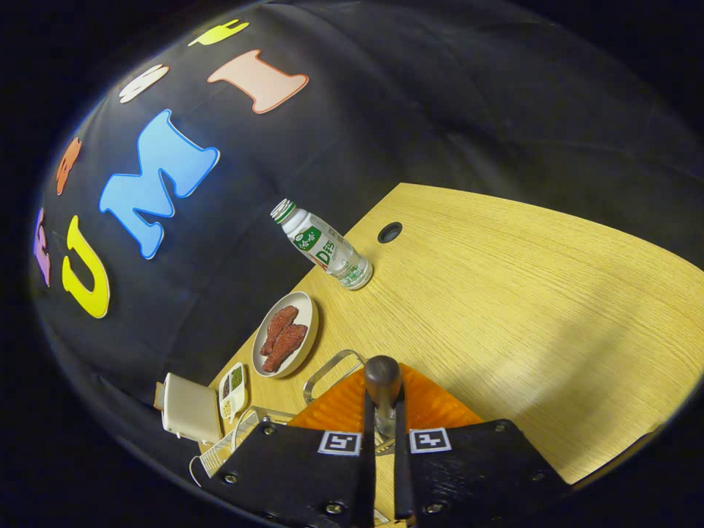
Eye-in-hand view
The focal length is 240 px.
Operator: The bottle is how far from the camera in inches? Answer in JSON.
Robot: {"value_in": 14.0}
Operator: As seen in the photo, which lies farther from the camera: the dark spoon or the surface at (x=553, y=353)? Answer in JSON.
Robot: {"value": null}
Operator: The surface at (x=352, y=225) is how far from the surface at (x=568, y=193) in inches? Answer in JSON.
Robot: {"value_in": 23.1}
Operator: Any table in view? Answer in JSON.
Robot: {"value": true}
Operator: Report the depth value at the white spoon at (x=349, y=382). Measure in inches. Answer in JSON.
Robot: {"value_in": null}
